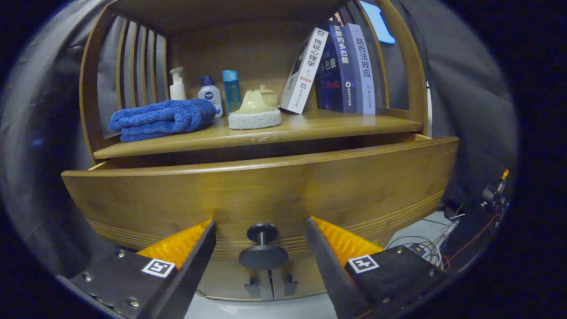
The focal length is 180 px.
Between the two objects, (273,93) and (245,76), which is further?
(245,76)

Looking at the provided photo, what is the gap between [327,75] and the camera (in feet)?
1.32

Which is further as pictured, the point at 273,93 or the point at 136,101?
the point at 273,93

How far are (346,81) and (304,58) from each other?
111mm

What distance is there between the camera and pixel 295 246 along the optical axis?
158 mm

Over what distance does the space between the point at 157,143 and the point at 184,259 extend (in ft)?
0.59

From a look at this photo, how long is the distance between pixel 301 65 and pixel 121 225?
454 millimetres

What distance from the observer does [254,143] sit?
198mm

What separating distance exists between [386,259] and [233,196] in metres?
0.12

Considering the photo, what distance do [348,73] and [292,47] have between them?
257 millimetres

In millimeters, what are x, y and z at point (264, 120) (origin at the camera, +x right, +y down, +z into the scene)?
(-23, -56, 221)

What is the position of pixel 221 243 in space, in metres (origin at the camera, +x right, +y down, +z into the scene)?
(-0.057, 0.093, 0.147)

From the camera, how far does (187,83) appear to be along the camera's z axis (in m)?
0.45

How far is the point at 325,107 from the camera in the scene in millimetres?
461

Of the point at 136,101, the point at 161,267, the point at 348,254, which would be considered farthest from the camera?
the point at 136,101

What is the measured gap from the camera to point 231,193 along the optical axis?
0.449 ft

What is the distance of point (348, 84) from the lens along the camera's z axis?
346mm

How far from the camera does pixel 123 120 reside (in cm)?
20.0

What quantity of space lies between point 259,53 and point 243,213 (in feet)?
1.74

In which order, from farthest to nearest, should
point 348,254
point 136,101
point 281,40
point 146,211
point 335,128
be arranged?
point 281,40 → point 136,101 → point 335,128 → point 146,211 → point 348,254

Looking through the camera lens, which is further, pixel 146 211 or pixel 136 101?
pixel 136 101

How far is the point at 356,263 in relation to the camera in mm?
73

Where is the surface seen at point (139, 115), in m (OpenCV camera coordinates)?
(-0.224, -0.080, 0.208)
